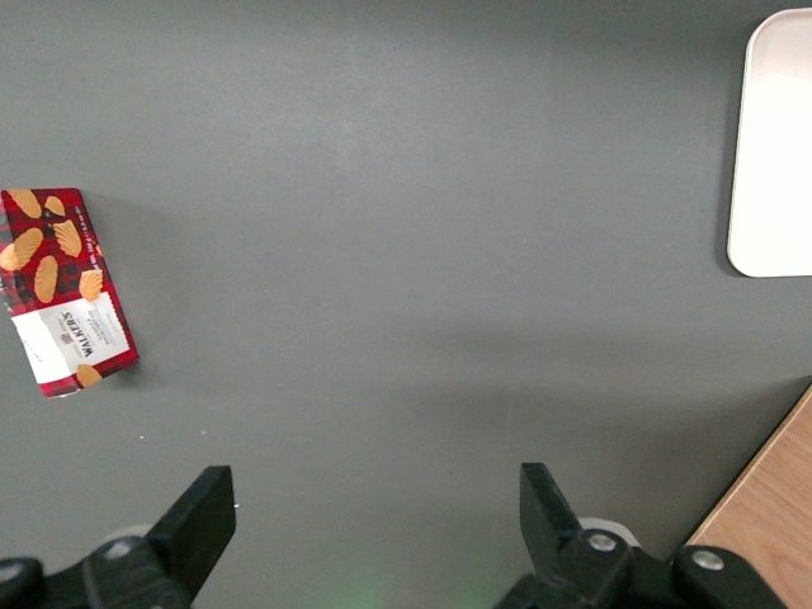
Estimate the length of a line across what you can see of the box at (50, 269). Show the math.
Actual size ≈ 20.9 cm
Endpoints: (22, 189), (91, 384)
Size in the image = √((91 − 22)² + (384 − 189)²) = 207 px
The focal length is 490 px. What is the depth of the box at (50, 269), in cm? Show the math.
Depth = focal length × actual size / size in the image = 490 × 20.9 / 207 = 49.5 cm
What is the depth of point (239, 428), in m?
0.618
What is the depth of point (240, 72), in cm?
52.4
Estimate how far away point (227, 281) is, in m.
0.576
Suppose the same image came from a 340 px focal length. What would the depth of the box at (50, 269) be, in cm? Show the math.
Depth = focal length × actual size / size in the image = 340 × 20.9 / 207 = 34.3 cm
